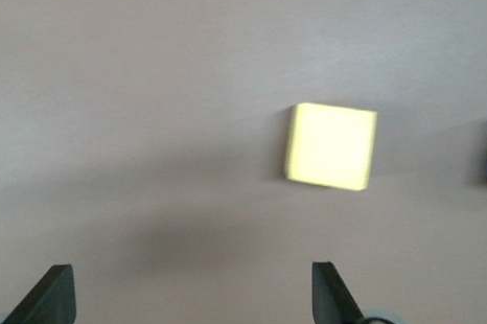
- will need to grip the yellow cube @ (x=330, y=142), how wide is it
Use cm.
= 6.3
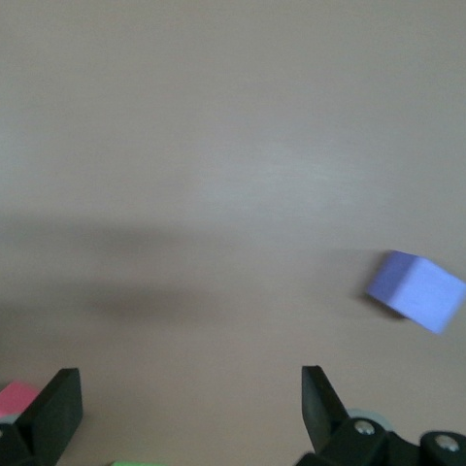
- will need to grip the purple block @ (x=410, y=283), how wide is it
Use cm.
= 5.8
